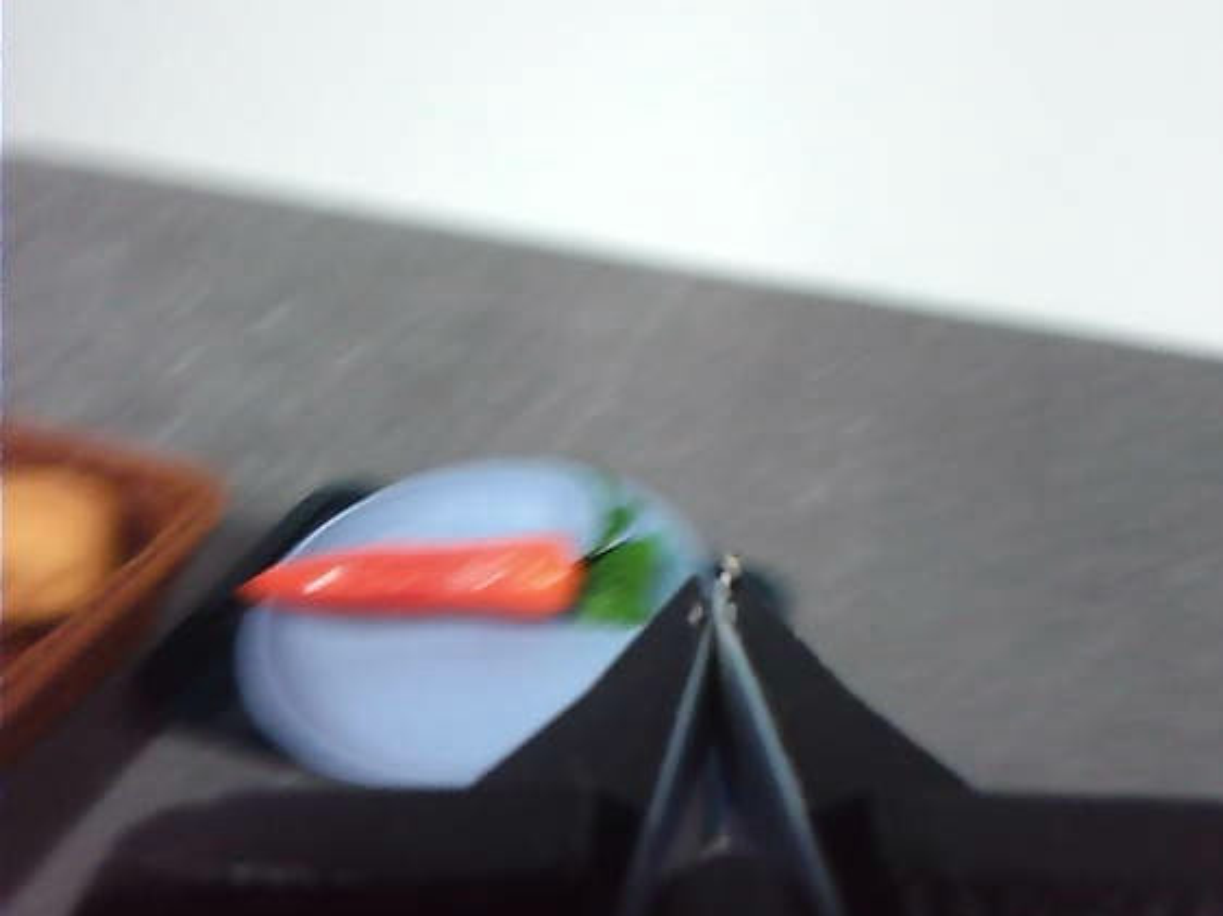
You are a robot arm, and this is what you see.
Question: How wide is the carrot, for grasping purposes? Reply in plain English.
Answer: It measures about 3.3 cm.

Question: Okay, and how long is the carrot? Reply in plain English.
Answer: Around 14.1 cm, longest side.

Question: Depth estimate for the plate, please. Reply in plain English.
Answer: 42.3 cm from the camera.

